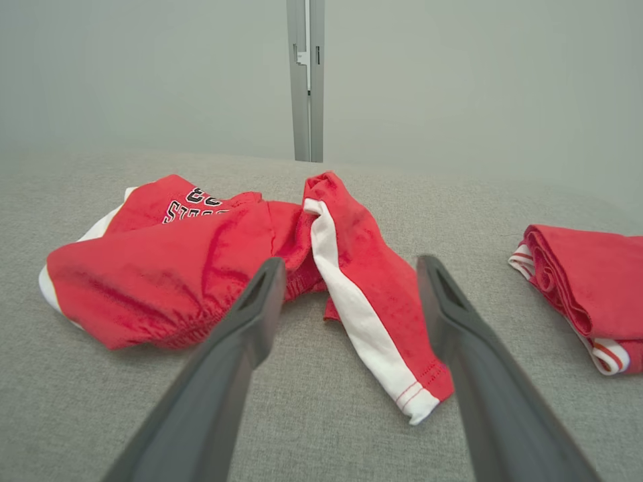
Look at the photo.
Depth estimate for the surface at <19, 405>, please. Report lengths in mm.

202 mm, roughly.

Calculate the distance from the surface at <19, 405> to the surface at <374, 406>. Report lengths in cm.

Best guess: 21.6 cm.

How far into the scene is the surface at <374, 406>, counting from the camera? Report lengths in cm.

Roughly 19.6 cm from the viewpoint.

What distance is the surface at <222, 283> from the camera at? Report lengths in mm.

Approximately 212 mm.

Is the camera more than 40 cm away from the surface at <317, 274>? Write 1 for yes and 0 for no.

0

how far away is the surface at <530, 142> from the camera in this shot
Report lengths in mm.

Approximately 735 mm.

